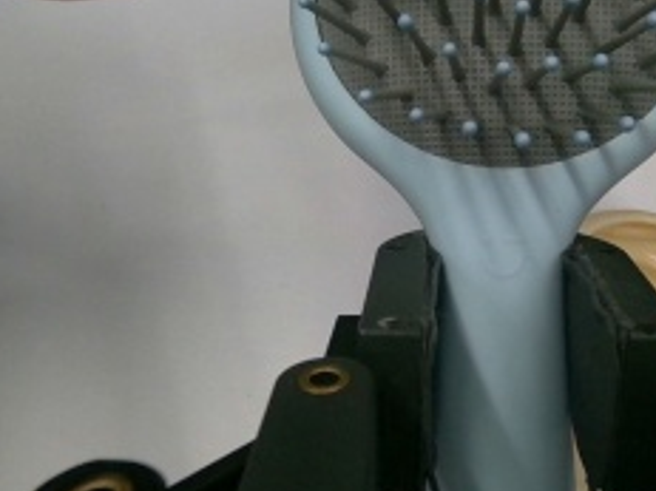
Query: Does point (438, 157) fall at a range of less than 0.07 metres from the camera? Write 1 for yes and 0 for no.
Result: 0
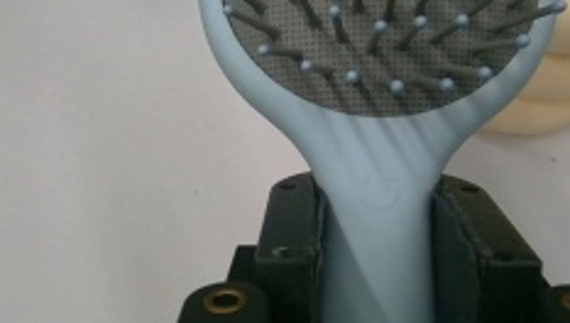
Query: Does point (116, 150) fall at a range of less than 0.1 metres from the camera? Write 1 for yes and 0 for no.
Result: 0
